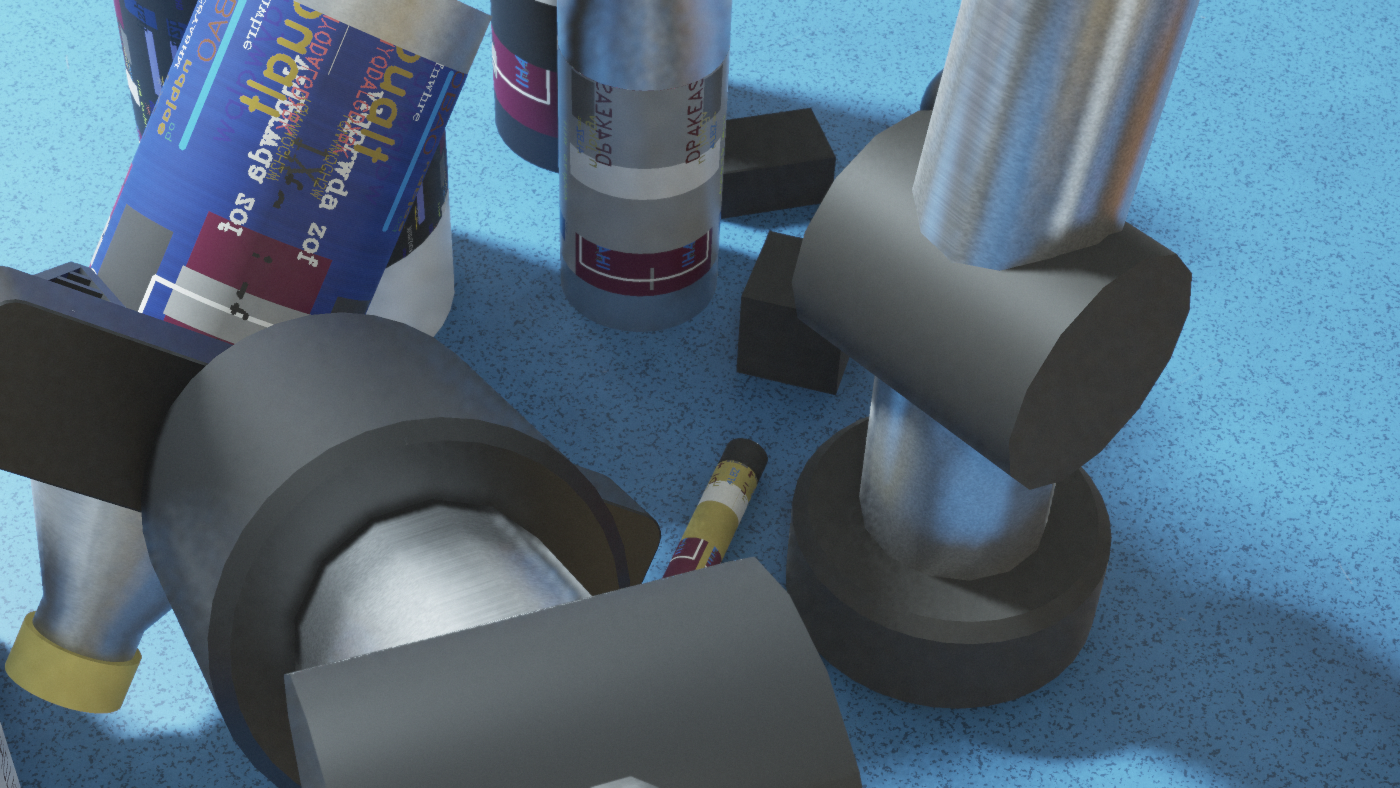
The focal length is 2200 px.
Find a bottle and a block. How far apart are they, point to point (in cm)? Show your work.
Bottle: at (240, 248), depth ≈ 50.0 cm
Block: at (775, 163), depth ≈ 71.0 cm
Gap in the image plane ≈ 13.5 cm
Depth gap = 71.0 - 50.0 = 21.0 cm
Distance = sqrt(gap in the image plane^2 + depth gap^2) = sqrt(13.5^2 + 21.0^2) = 25.0 cm
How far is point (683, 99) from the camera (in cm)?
62.1
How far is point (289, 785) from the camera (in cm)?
36.3
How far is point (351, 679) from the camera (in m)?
0.285
